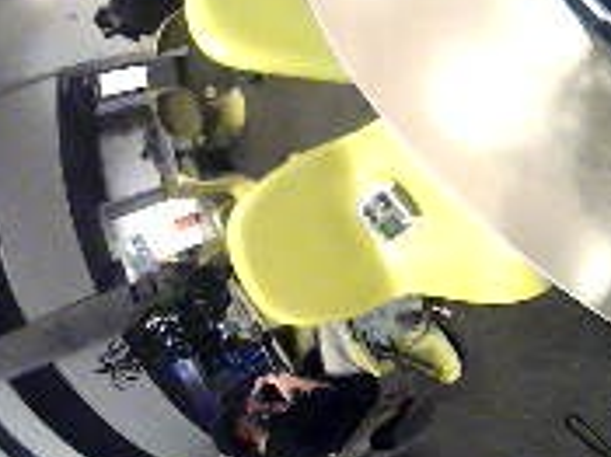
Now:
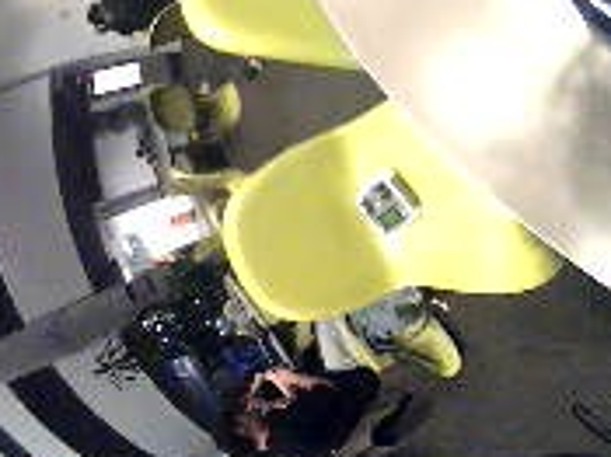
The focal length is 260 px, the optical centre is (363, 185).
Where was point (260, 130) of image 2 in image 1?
[265, 136]
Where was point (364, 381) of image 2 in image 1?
[364, 386]
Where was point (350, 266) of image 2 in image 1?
[352, 273]
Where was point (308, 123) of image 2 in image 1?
[313, 129]
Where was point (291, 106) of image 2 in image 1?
[296, 112]
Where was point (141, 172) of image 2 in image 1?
[146, 175]
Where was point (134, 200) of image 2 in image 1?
[139, 201]
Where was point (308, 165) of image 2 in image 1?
[311, 173]
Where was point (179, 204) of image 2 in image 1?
[183, 206]
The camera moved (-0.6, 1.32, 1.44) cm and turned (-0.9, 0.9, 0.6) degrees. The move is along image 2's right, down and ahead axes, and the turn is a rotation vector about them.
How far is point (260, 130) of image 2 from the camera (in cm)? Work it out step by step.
Same point in image 1: (265, 136)
Lens distortion: small
Without the rotation = (265, 136) rotated by (0.9, -0.9, -0.6) degrees = (259, 133)
Parallax in y = 133 − 130 = 3 px, too small to triangulate
Depth by eye ≈ 221.2 cm
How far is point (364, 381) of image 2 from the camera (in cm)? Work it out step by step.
Same point in image 1: (364, 386)
Lens distortion: too large to triangulate
Depth by eye ≈ 96.9 cm
